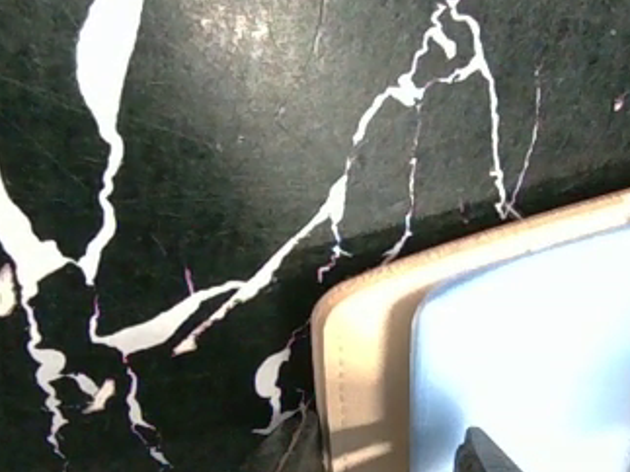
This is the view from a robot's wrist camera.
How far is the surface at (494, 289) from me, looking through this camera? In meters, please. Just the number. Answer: 0.138
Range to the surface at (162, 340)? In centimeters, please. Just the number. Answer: 12.8
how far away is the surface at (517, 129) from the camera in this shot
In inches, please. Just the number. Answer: 5.3
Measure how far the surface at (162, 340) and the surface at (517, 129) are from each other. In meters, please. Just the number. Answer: 0.064
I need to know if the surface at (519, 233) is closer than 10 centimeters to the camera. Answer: No.
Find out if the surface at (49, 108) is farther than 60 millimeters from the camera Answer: Yes.
